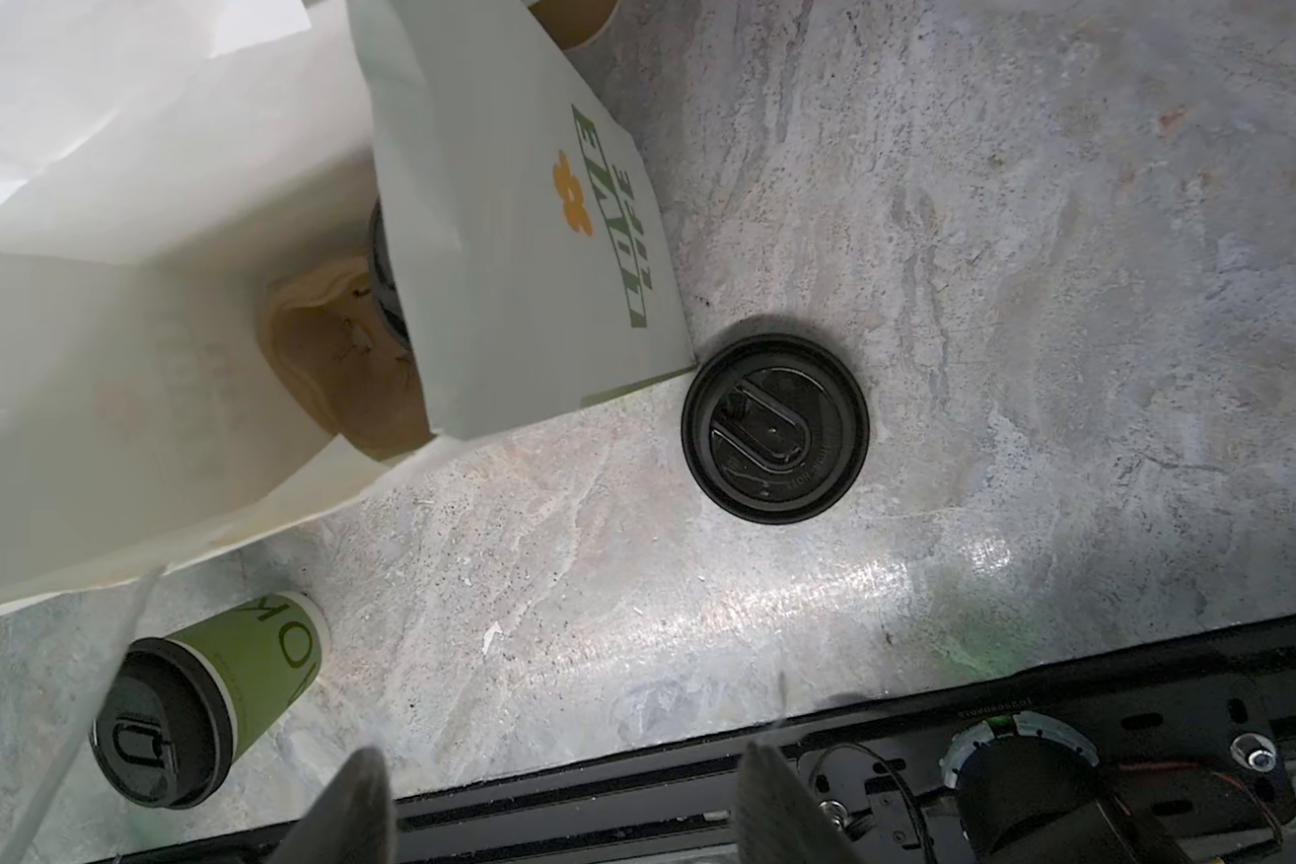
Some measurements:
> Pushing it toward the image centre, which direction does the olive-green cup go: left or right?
Right.
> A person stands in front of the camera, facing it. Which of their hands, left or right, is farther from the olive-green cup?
Left.
